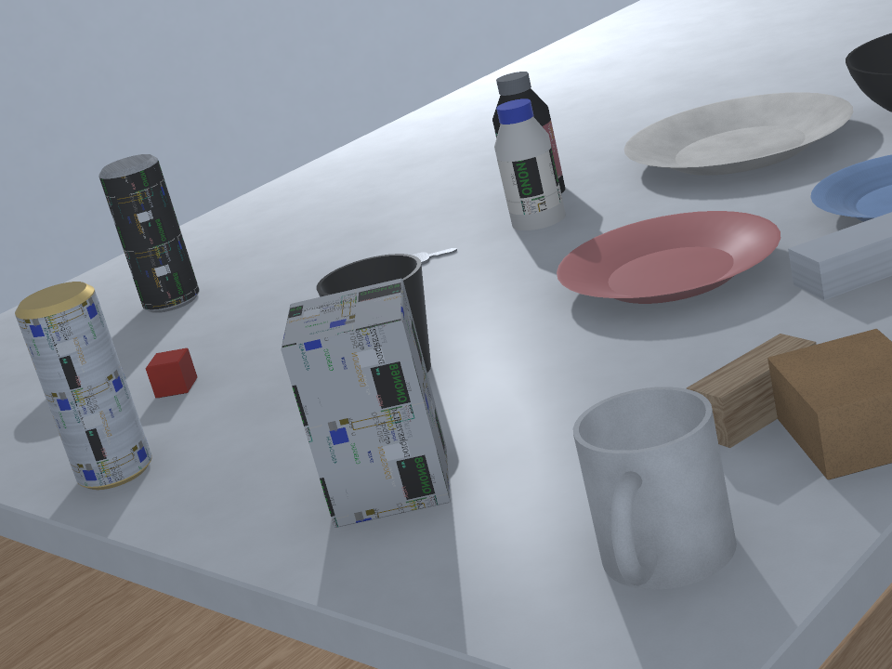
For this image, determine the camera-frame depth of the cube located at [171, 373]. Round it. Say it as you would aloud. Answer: Four feet
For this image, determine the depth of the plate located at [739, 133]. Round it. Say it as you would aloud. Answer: Five feet
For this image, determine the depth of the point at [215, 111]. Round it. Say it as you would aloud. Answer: Fourteen feet
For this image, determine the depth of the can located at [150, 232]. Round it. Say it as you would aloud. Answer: Four feet
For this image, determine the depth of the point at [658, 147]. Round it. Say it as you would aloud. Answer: Five feet
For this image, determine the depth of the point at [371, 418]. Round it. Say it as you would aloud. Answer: Three feet
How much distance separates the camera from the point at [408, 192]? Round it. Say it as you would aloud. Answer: Five feet
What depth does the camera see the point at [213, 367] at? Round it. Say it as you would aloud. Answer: Four feet
